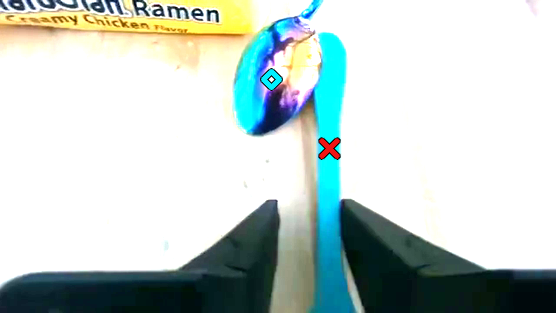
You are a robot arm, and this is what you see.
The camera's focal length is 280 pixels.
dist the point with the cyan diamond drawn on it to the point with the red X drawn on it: 3.8 cm
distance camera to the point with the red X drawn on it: 12.1 cm
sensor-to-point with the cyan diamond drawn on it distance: 11.8 cm
